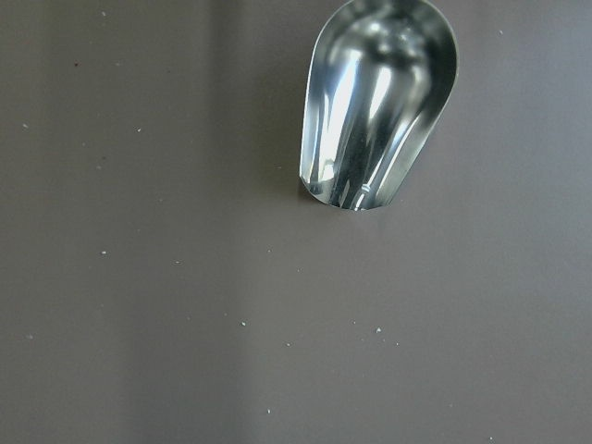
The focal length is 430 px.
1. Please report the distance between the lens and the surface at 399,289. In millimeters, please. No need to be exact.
Roughly 322 mm.
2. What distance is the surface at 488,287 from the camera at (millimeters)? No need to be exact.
Looks like 323 mm.
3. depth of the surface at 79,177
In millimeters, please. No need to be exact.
Depth: 320 mm.
